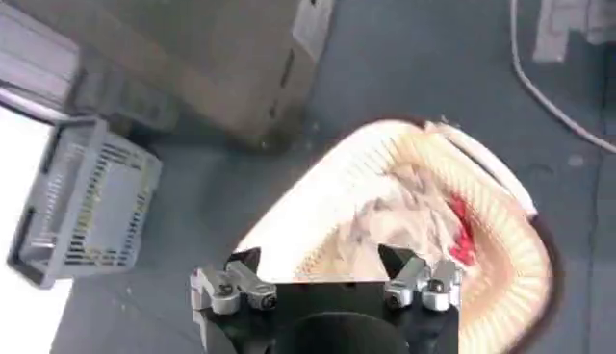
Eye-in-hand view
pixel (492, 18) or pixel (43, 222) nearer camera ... pixel (492, 18)
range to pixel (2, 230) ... 0.94 metres
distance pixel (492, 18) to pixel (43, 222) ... 1.25 metres
